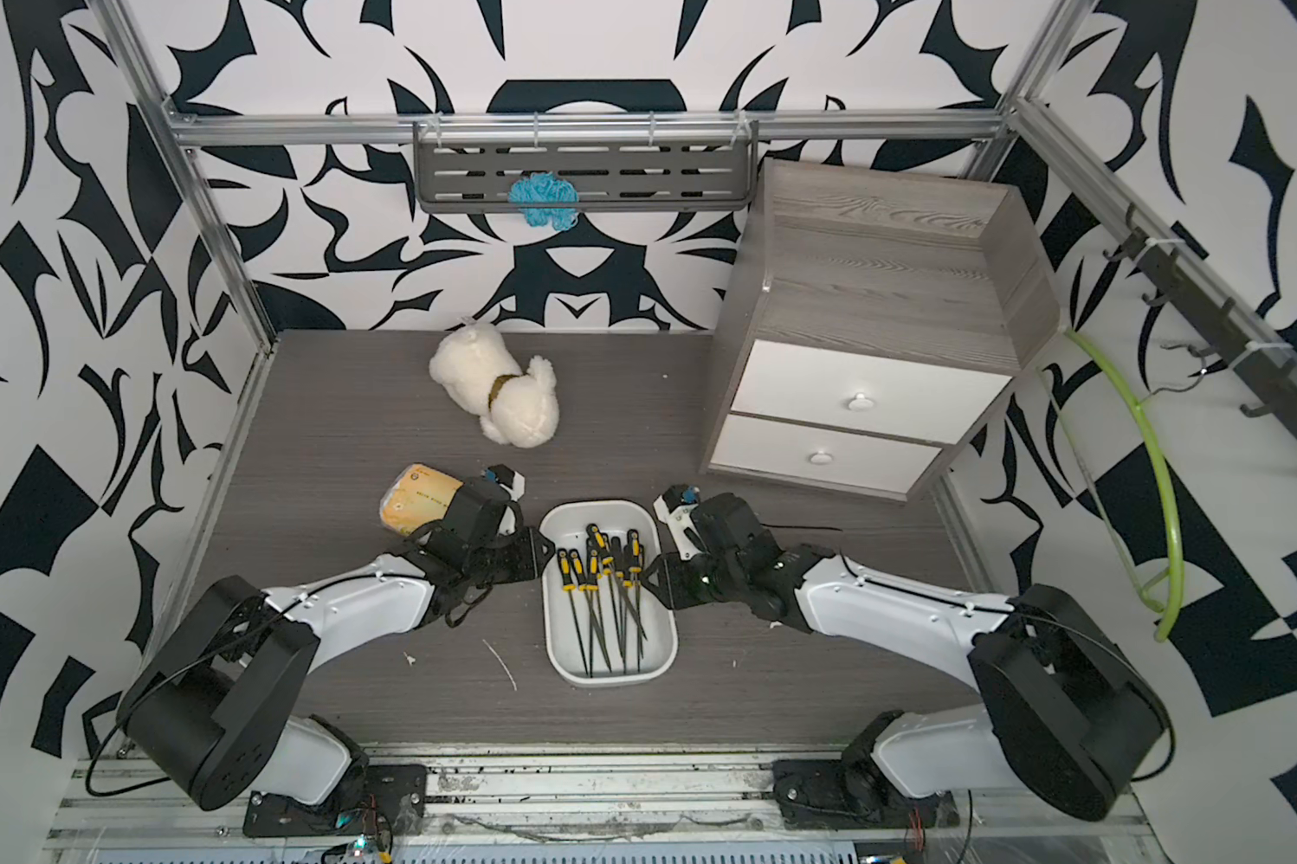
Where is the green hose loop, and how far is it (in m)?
(1117, 369), 0.734 m
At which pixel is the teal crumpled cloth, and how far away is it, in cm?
(548, 198), 92.8 cm
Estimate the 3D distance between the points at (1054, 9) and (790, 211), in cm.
39.4
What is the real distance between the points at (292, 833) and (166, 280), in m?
0.748
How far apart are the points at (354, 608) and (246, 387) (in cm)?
79.8
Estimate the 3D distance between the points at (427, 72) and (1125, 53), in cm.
86.1
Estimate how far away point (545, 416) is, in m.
1.010
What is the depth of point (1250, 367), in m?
0.605
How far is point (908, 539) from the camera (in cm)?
98.1
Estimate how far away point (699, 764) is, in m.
0.787
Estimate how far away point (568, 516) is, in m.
0.926
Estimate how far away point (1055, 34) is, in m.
0.840
